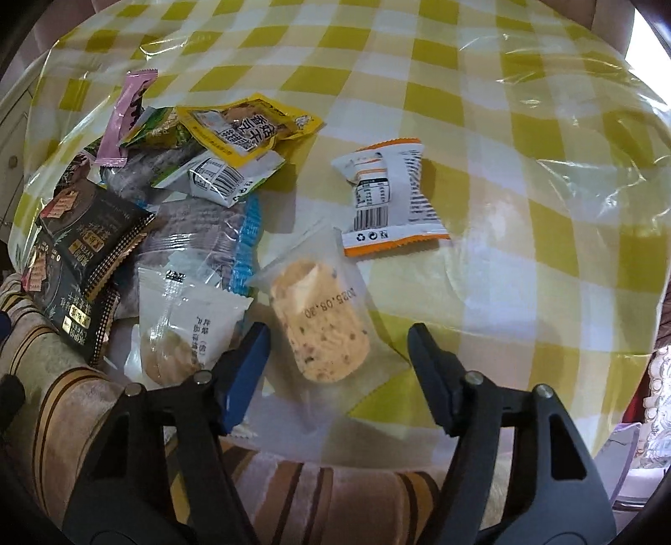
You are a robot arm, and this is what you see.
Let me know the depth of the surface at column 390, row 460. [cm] Its depth is about 10.0 cm.
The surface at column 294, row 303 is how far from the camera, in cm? Depth: 11.3 cm.
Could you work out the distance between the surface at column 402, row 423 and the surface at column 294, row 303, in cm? I'd say 7.9 cm.
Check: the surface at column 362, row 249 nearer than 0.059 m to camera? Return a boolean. false
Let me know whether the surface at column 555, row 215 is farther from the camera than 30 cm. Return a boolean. false
